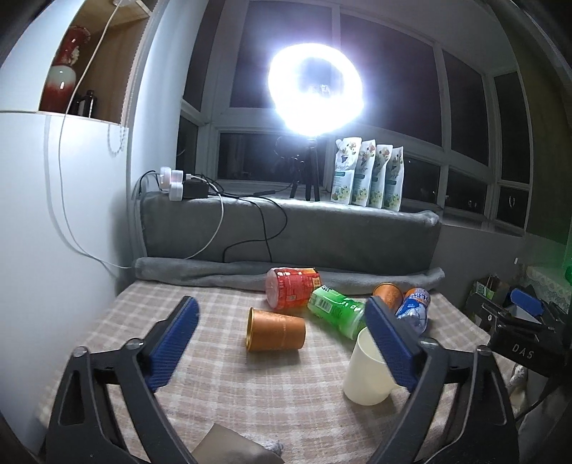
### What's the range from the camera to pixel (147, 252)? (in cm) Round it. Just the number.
51

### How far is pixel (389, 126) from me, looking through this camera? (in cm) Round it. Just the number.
115

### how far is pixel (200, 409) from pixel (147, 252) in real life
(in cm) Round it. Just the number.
44

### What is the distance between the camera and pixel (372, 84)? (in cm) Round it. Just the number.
107

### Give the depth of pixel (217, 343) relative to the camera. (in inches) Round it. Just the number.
12

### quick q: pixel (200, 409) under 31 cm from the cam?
yes

